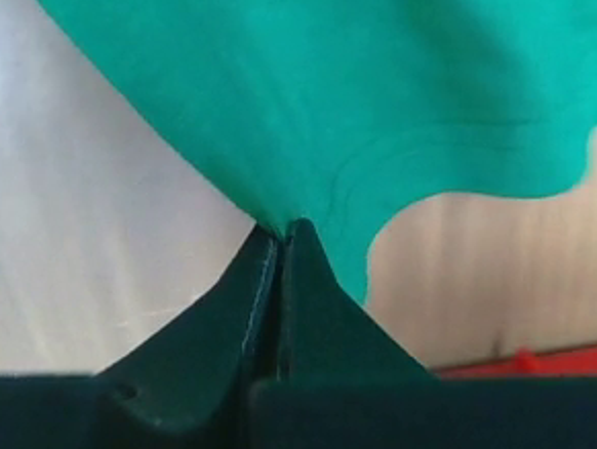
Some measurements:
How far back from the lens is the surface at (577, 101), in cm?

It's about 18.9 centimetres away.

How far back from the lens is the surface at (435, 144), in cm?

It's about 19.1 centimetres away.

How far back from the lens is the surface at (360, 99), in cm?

It's about 18.1 centimetres away.

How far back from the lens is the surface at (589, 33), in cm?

It's about 18.3 centimetres away.

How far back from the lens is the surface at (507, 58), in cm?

It's about 17.5 centimetres away.

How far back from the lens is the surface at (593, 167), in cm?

It's about 20.6 centimetres away.

